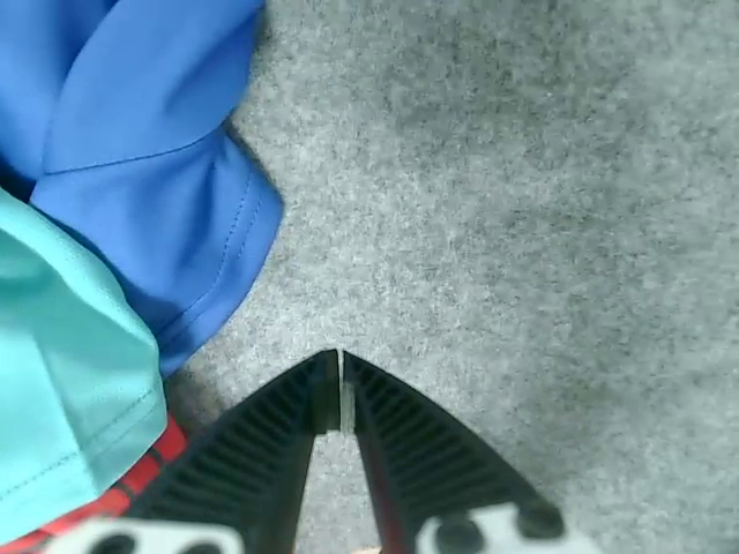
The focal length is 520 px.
Q: depth from camera for the blue shirt at (150, 150)
Give it in cm. Number only.
A: 15.3
Q: Could you estimate how far point (256, 158) is from the camera? Give it in cm. Number only.
A: 19.2
Q: Estimate the camera's range to the teal shirt at (57, 382). Give it in cm. Number only.
A: 16.1
Q: What's the distance between the blue shirt at (150, 150) and the teal shirt at (57, 382)? Give it in cm. Number only.
A: 7.7
Q: What's the distance to point (168, 309) from the camera position? Give it in cm. Number only.
A: 19.4
Q: How far away does point (371, 249) sit from the point where this was shot? Give it in cm. Number only.
A: 20.6
